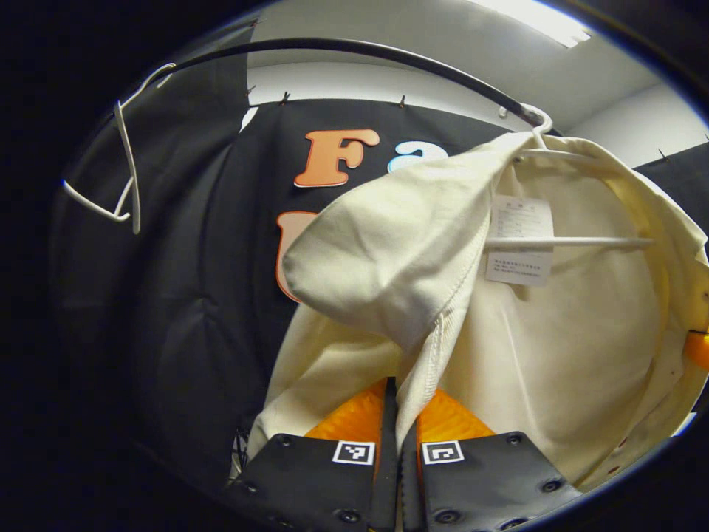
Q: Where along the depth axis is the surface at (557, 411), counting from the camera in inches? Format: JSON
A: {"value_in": 3.9}
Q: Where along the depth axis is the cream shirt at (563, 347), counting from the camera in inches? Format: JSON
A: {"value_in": 4.6}
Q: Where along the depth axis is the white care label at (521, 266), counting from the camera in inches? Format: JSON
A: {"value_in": 5.3}
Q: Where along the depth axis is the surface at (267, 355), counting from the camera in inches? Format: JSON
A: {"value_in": 26.1}
